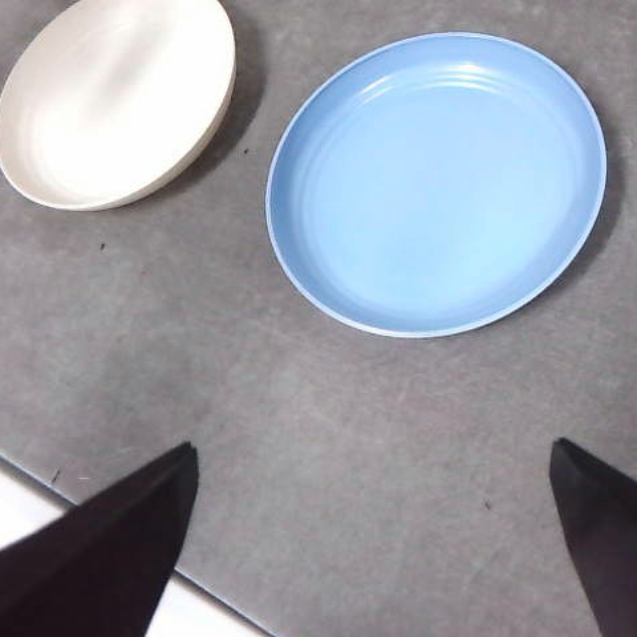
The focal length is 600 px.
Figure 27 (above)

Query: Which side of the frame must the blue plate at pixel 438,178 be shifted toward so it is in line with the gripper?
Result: left
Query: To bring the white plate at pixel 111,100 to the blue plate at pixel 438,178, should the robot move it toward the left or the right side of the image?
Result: right
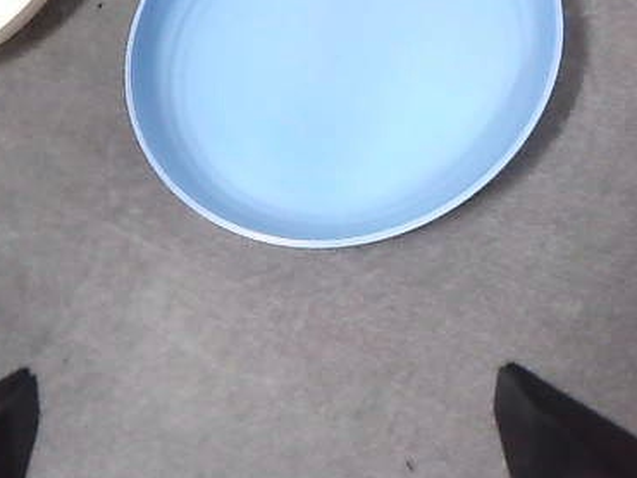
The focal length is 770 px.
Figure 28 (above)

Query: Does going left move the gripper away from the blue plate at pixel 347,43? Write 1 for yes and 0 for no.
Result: 1
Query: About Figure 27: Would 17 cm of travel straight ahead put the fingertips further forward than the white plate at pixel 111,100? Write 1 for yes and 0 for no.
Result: 0
